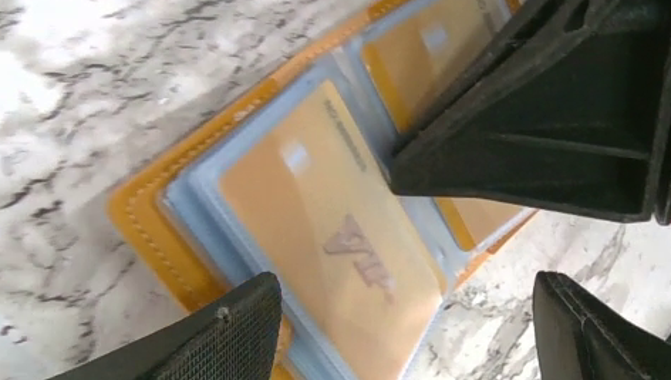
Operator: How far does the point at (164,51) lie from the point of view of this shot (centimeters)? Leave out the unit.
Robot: 17.5
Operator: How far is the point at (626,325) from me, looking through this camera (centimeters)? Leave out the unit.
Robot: 9.9
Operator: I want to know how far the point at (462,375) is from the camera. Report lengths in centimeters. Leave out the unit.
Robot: 23.9
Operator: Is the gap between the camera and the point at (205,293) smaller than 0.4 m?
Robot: Yes.
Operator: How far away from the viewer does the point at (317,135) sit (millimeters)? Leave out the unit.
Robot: 183
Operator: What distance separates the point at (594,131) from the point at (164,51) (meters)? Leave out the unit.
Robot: 0.120
